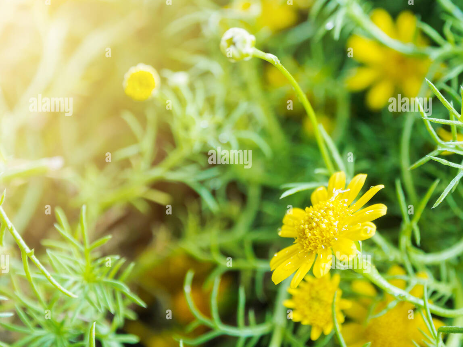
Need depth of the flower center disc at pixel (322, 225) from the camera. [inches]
3.6 in.
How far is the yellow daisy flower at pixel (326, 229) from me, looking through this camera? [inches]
3.6 in.
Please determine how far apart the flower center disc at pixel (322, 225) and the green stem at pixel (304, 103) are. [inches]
0.7 in.
